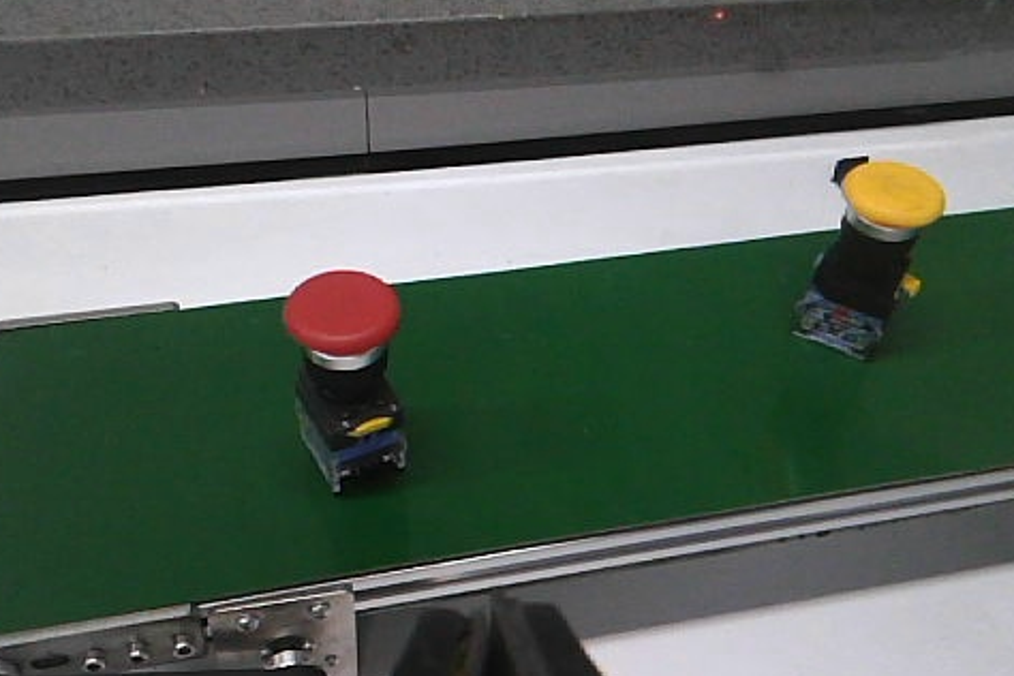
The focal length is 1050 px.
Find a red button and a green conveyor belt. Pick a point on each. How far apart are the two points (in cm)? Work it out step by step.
Red button: pixel (345, 311), depth ≈ 33.4 cm
Green conveyor belt: pixel (602, 396), depth ≈ 42.4 cm
Difference in the image plane ≈ 9.5 cm
Depth difference = 42.4 − 33.4 = 9.0 cm
Total distance = √(difference in the image plane² + depth difference²) = √(9.5² + 9.0²) = 13.1 cm
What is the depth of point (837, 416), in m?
0.42
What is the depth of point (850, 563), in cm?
43.8
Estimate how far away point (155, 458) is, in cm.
39.4
